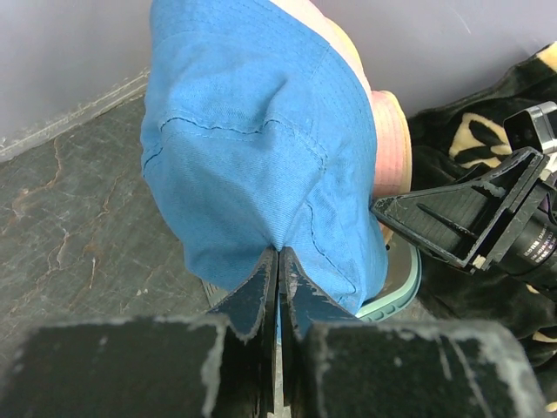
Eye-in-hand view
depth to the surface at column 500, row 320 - 48.4 centimetres
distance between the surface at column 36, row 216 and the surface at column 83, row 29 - 20.1 centimetres
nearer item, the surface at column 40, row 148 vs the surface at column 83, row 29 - the surface at column 83, row 29
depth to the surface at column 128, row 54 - 41.7 centimetres
